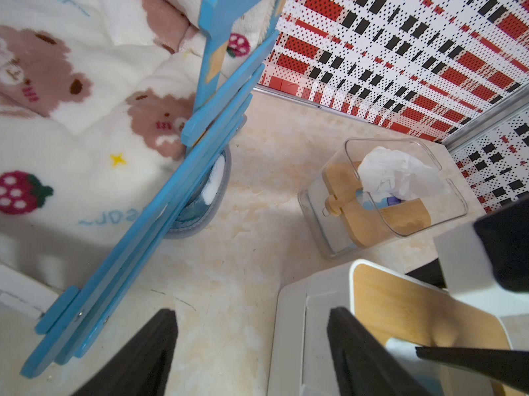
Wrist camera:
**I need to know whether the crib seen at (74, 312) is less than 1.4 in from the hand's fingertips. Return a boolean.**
false

